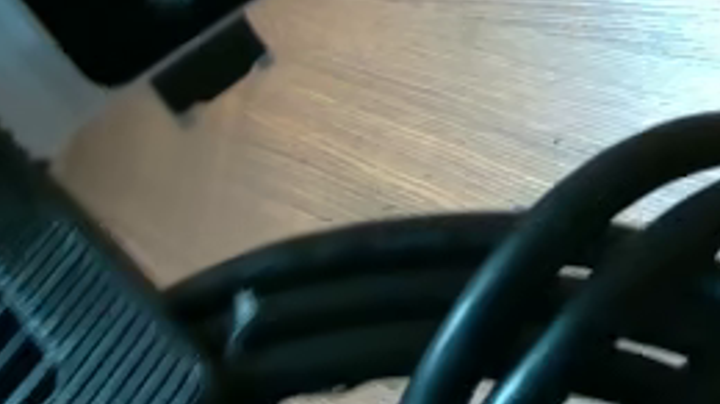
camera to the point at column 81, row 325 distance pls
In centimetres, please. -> 9.0
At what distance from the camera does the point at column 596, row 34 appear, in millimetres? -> 375
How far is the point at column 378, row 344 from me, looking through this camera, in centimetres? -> 8.6
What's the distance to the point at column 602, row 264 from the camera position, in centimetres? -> 8.3
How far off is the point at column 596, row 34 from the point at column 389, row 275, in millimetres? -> 313
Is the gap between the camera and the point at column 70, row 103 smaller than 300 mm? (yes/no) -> yes
